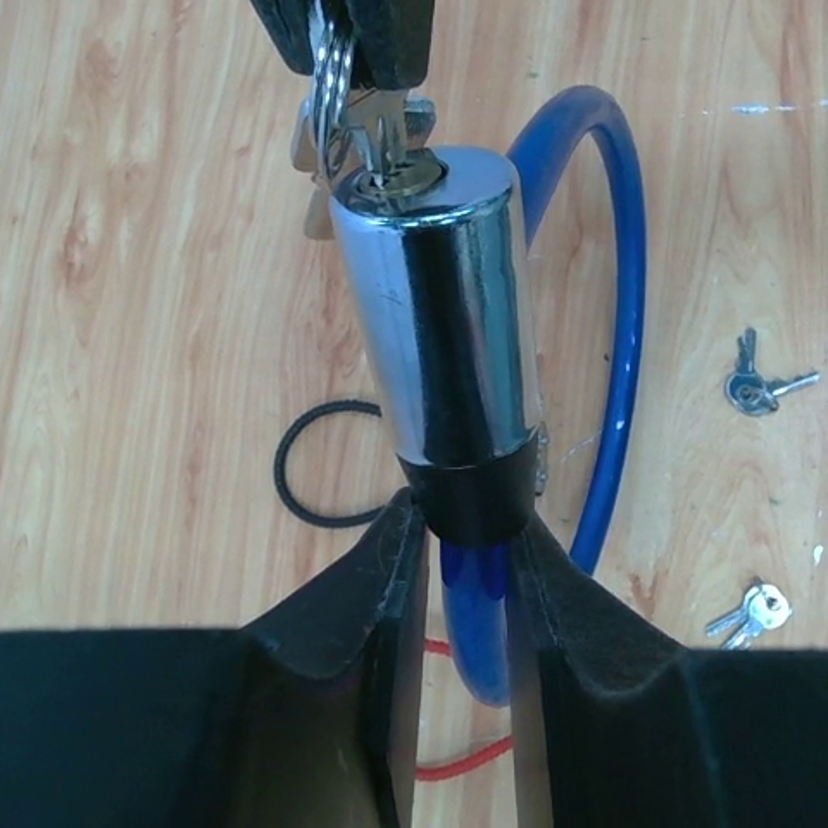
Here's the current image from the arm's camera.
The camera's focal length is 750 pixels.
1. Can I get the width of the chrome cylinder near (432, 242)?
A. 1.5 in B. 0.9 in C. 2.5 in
B. 0.9 in
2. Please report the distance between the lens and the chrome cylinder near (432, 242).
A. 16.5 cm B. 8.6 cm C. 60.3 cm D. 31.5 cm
B. 8.6 cm
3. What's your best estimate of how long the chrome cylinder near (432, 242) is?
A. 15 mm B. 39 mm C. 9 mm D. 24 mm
B. 39 mm
